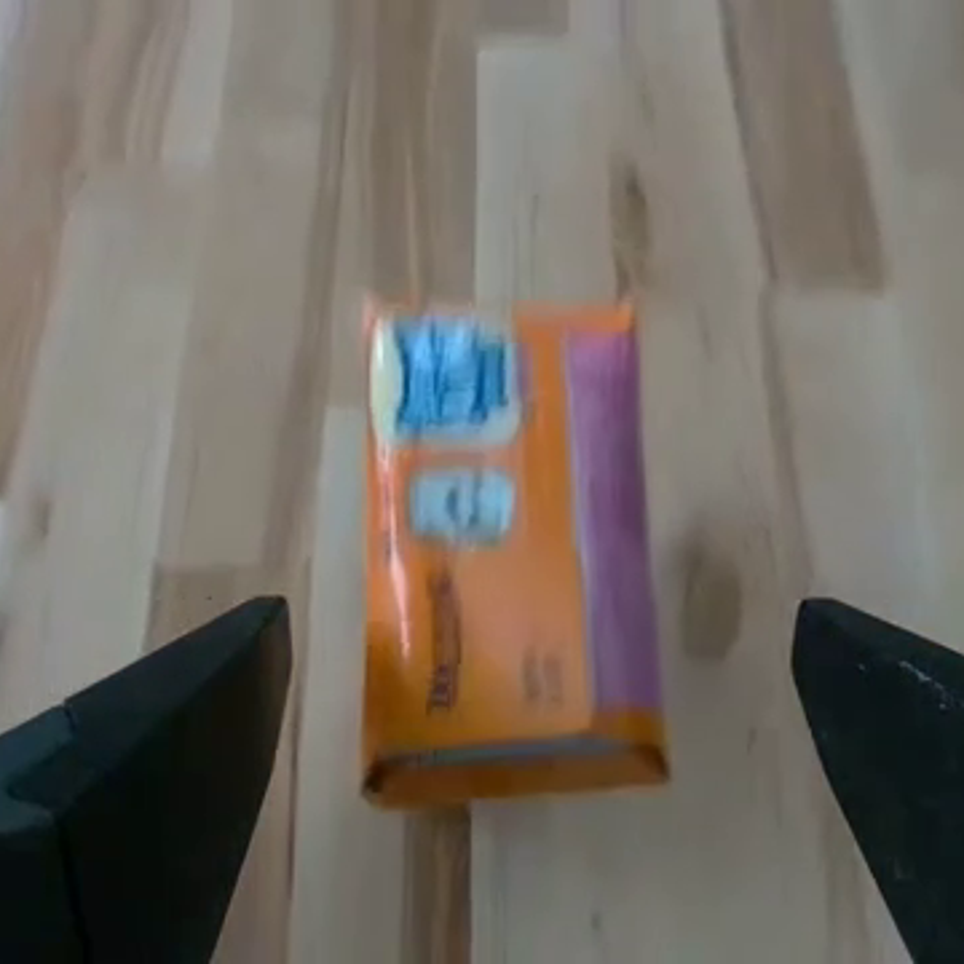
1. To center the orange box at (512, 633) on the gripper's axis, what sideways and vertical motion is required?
Left 0.5 centimetres, then up 0.1 centimetres.
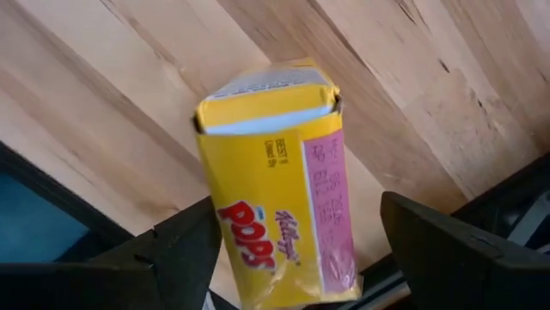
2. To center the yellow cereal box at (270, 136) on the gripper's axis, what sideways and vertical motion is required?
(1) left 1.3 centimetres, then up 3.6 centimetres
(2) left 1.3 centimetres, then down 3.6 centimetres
1
